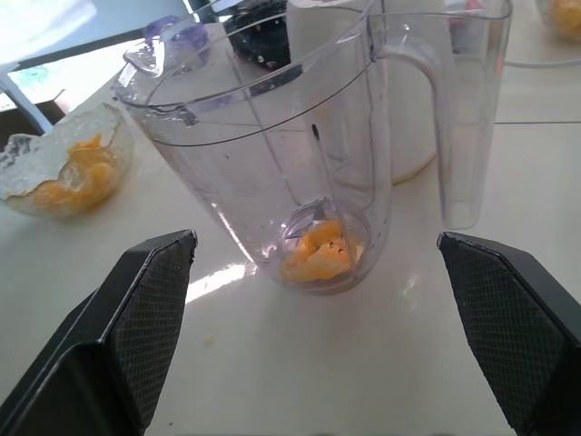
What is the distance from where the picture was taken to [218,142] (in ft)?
0.417

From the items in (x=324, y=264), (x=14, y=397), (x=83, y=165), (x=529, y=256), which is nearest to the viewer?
(x=14, y=397)

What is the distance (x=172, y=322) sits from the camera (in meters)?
0.081

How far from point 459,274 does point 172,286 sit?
0.071m

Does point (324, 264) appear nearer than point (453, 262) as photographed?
No

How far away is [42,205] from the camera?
0.407 meters

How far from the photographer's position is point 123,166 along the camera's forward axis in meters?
0.450

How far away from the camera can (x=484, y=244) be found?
0.082 metres

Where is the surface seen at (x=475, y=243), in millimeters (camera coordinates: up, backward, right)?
(-6, -85, 45)

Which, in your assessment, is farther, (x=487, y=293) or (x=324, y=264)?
(x=324, y=264)

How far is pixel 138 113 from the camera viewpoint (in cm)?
13.0

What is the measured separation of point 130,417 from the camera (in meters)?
0.062

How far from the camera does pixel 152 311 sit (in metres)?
0.071

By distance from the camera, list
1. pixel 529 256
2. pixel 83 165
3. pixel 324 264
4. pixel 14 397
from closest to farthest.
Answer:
pixel 14 397 < pixel 529 256 < pixel 324 264 < pixel 83 165

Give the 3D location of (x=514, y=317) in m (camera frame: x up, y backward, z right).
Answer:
(-0.019, -0.069, 0.044)

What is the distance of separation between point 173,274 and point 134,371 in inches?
0.98

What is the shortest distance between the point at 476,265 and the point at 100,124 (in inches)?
21.13

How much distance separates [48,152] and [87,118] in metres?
0.072

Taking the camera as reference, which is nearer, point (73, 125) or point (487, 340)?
point (487, 340)

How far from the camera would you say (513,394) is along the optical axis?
6.9cm

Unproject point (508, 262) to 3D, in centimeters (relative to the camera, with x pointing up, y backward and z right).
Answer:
(-0.9, -7.3, 4.5)

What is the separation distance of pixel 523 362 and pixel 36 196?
18.28 inches
